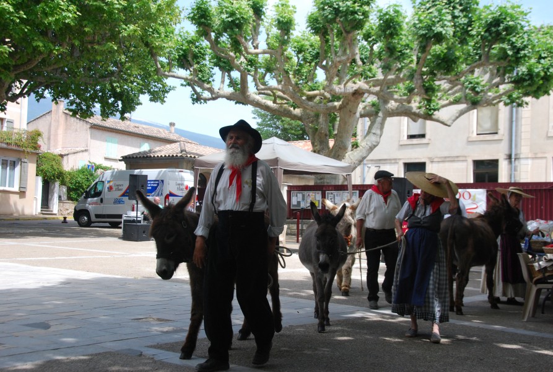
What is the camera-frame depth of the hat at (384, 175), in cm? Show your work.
Opposite edges: (374, 177), (394, 174)
True size across the line of sight ≈ 25.4 cm
Size in the image = sqrt((394 - 374)^2 + (177 - 174)^2) = 20 px
Focal length ≈ 740 px
Depth = focal length * true size / size in the image = 740 * 25.4 / 20 = 939.8 cm
